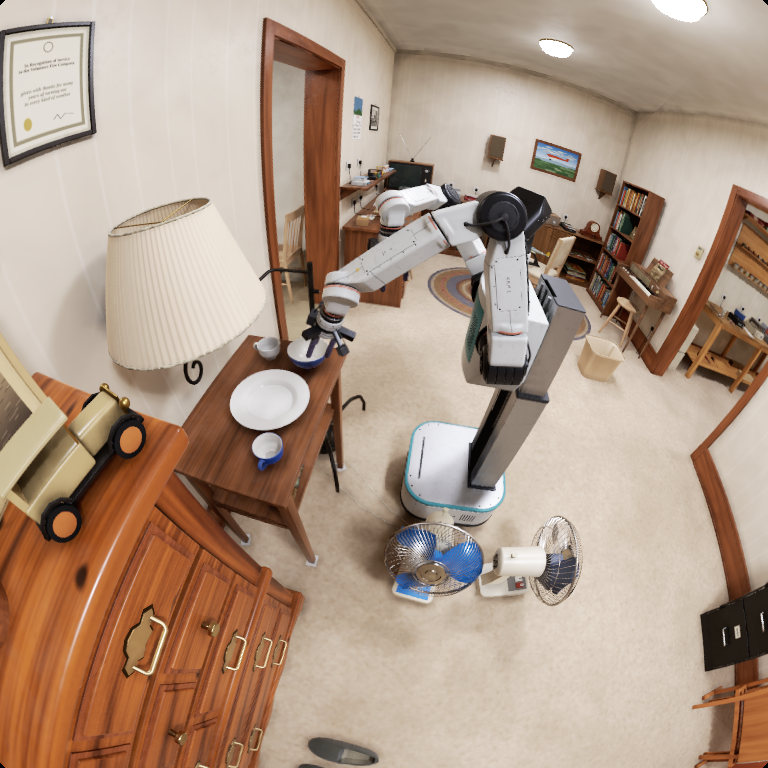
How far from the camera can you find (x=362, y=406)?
6.685 feet

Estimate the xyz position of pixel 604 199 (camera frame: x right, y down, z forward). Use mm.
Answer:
(3215, -2690, 3439)

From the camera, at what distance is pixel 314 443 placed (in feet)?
4.144

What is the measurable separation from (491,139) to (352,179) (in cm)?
236.3

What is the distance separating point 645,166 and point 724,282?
1.773 m

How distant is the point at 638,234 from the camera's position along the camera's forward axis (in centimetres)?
263.8

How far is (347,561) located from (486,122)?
16.084 ft

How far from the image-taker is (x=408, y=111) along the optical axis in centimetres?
326.2

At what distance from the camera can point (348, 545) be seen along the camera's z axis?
144.1 cm

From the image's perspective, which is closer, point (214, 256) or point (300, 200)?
point (214, 256)

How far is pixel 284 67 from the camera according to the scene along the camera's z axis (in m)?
1.755

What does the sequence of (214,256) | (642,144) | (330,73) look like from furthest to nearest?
1. (642,144)
2. (330,73)
3. (214,256)

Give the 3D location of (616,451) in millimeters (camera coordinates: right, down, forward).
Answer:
(1704, 495, 1926)

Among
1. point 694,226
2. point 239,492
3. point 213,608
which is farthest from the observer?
point 694,226

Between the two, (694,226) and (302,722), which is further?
(694,226)

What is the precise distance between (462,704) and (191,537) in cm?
137.1

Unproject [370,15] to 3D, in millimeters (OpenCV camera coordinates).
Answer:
(-119, -3260, 1525)

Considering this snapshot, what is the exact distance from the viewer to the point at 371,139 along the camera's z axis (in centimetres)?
284.3

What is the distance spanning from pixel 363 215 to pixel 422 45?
2596 millimetres

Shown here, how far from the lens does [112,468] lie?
295 mm

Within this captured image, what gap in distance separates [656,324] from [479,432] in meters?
2.755

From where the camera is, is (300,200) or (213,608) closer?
(213,608)

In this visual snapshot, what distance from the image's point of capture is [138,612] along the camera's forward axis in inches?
10.39
